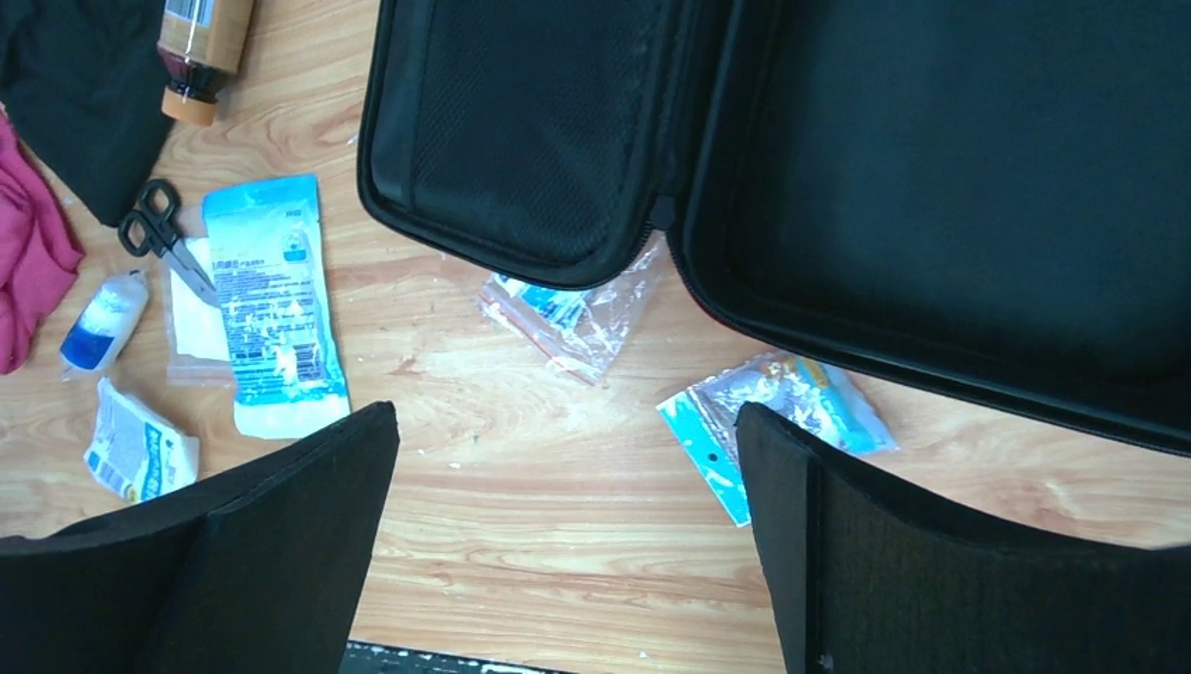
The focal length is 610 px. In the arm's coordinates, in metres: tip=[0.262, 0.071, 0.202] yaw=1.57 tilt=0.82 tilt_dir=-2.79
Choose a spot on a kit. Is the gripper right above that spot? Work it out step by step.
Kit: at (903, 167)
Spot straight below the gripper: (703, 335)
Gap right in the picture: about 0.092 m
Gap up in the picture: about 0.082 m
Picture right, in the arm's axes = (cos(yaw), sin(yaw)) = (cos(1.57), sin(1.57)) = (0.001, 1.000)
Picture up, in the arm's axes = (-sin(yaw), cos(yaw)) = (-1.000, 0.001)
Move = gap right * picture right + gap up * picture up = 0.092 * (0.001, 1.000) + 0.082 * (-1.000, 0.001) = (-0.082, 0.092) m
Target = tip + move = (0.262, 0.071) + (-0.082, 0.092) = (0.180, 0.163) m
Length of the move = sqrt((-0.082)^2 + 0.092^2) = 0.123 m
Lined up (within 0.02 m)? 0.123 >= 0.02, so no
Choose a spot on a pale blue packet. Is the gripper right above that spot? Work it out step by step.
Pale blue packet: at (259, 214)
Spot straight below the gripper: (703, 335)
Gap right in the picture: about -0.292 m
Gap up in the picture: about 0.072 m
Picture right, in the arm's axes = (cos(yaw), sin(yaw)) = (cos(1.57), sin(1.57)) = (0.001, 1.000)
Picture up, in the arm's axes = (-sin(yaw), cos(yaw)) = (-1.000, 0.001)
Move = gap right * picture right + gap up * picture up = -0.292 * (0.001, 1.000) + 0.072 * (-1.000, 0.001) = (-0.072, -0.292) m
Target = tip + move = (0.262, 0.071) + (-0.072, -0.292) = (0.190, -0.221) m
Length of the move = sqrt((-0.072)^2 + (-0.292)^2) = 0.301 m
Lined up (within 0.02 m)? 0.301 >= 0.02, so no
